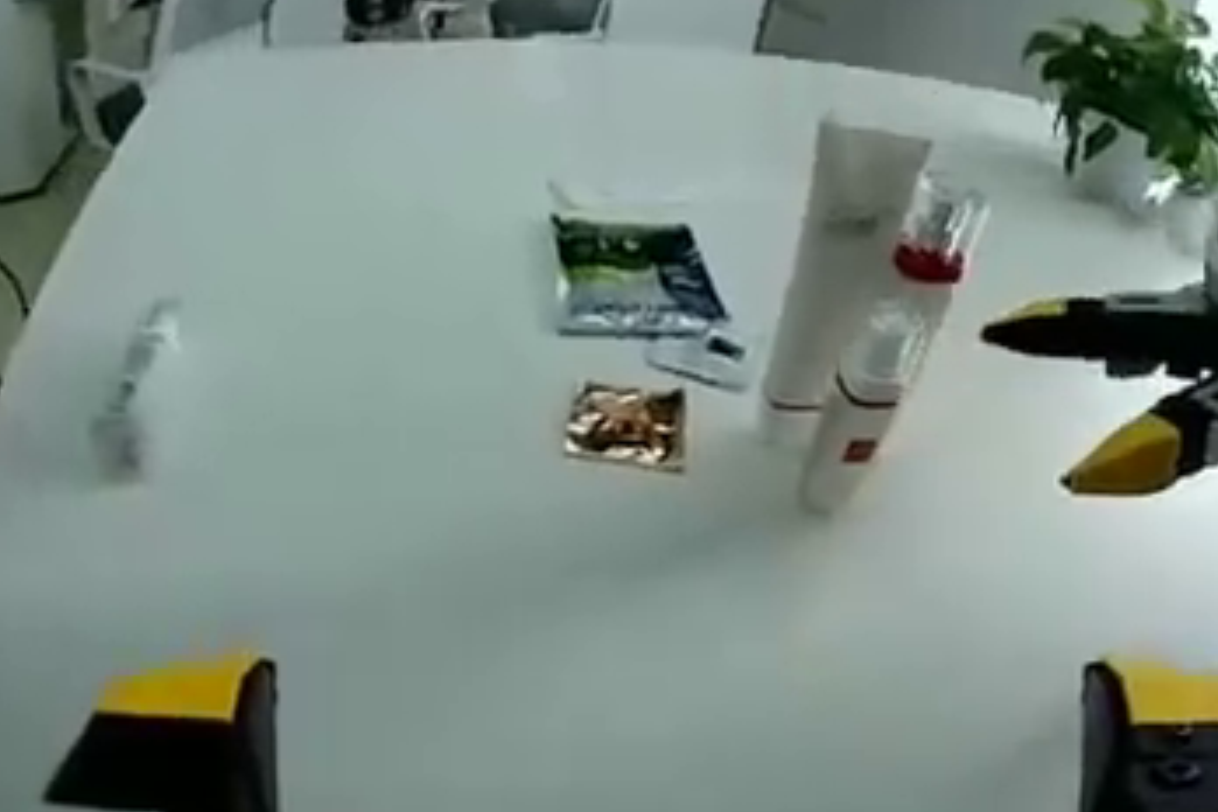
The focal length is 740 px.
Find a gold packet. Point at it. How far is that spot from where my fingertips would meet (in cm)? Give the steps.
Where the fingertips would meet: pixel (671, 623), depth ~ 12.4 cm
Gold packet: pixel (617, 421), depth ~ 41.0 cm
Ahead = object depth - fingertip depth = 41.0 - 12.4 = 28.6 cm
Right of the fingertips ~ -3.6 cm
Down from the fingertips ~ -0.4 cm
Straight-line distance = sqrt(ahead**2 + right**2 + down**2) = sqrt(28.6**2 + (-3.6)**2 + (-0.4)**2) = 28.8 cm
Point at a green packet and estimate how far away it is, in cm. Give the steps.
Position in the image: (628, 271)
Edge pixels: (561, 273), (708, 273)
Size in pixels = 708 - 561 = 147 px
Physical size ~ 11.0 cm
Depth = focal length * physical size / size in pixels = 740 * 11.0 / 147 = 55.4 cm
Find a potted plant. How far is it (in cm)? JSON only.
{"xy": [1146, 96], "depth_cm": 88.1}
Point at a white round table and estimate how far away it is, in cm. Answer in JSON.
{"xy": [432, 656], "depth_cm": 27.2}
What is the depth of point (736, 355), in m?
0.478
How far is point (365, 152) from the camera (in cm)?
65.3
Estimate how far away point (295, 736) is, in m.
0.225
